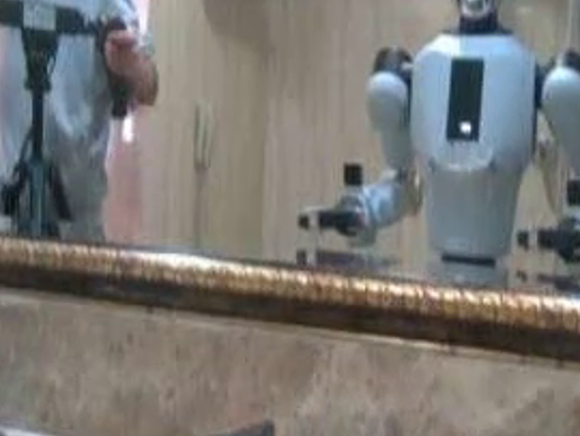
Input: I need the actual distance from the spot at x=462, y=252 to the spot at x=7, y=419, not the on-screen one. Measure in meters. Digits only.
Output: 0.974
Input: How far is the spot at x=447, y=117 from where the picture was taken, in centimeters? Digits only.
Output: 151.2
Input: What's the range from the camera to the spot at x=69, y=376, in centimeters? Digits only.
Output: 87.2
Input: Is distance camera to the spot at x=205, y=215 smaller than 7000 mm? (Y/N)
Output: Y.
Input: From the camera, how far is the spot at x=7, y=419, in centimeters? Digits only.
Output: 90.7
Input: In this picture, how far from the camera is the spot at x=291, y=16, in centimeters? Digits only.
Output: 335.2
